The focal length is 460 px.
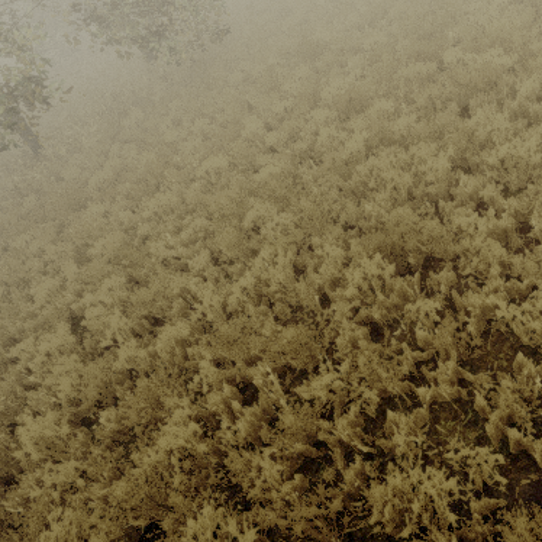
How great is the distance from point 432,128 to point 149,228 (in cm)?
542

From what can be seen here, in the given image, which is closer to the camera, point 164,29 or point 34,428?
point 34,428

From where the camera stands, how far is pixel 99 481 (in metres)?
5.65

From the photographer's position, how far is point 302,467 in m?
4.69

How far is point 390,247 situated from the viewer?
5538mm

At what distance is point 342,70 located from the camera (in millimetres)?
10422

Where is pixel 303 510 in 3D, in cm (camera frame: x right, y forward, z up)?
(29, 380, -189)

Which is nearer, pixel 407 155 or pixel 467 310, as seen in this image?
pixel 467 310

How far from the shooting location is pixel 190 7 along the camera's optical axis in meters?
13.6

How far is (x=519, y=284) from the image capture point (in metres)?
4.44

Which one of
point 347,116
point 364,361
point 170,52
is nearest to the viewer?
point 364,361

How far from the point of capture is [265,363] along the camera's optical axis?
5.05m

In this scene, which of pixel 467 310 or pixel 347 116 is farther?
pixel 347 116

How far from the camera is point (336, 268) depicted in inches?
233

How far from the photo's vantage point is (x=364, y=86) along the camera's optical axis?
29.5ft

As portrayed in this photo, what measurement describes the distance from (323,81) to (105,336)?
731cm

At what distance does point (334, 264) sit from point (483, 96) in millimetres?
3881

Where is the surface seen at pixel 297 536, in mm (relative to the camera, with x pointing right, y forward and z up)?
(252, 3973, -2183)

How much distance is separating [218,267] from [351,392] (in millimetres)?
3314

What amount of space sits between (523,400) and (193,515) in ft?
10.5

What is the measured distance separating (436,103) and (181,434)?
240 inches

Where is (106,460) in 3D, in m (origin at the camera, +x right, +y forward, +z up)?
(-1.75, 5.60, -2.06)

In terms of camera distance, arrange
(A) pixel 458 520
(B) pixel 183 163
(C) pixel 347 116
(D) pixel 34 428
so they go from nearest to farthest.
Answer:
(A) pixel 458 520
(D) pixel 34 428
(C) pixel 347 116
(B) pixel 183 163
